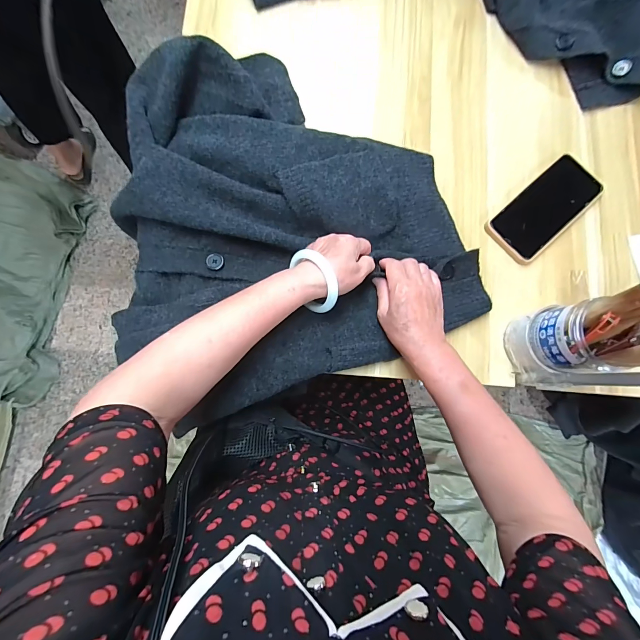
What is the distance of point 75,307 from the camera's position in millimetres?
1132

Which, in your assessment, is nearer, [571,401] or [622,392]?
[622,392]

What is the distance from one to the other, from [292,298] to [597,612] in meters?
0.310

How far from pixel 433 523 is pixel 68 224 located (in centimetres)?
138.2

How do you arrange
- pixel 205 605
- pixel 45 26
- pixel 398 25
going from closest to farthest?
pixel 205 605 → pixel 45 26 → pixel 398 25

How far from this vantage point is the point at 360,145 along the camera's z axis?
1.351 feet

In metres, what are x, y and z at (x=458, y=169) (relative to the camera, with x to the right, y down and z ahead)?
(0.194, -0.212, 0.464)

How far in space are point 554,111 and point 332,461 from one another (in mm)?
568

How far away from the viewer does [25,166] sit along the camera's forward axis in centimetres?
119.7

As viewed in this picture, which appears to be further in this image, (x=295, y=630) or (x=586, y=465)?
(x=586, y=465)

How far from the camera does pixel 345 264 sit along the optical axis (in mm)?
348

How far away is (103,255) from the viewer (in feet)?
3.871

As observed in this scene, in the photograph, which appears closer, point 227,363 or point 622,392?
point 227,363

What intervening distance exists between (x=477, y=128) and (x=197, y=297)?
0.451m

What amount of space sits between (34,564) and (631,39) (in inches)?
31.90

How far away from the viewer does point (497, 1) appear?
1.567 ft

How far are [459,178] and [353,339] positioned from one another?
279 millimetres

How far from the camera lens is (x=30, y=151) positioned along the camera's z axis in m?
1.195

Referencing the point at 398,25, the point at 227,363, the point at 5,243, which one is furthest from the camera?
the point at 5,243

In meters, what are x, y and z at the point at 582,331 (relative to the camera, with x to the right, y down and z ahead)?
(0.246, 0.011, 0.310)

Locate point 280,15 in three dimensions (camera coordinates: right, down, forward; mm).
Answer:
(-60, -455, 493)

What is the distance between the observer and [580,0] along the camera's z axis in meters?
0.475

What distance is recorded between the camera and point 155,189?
38.6 cm
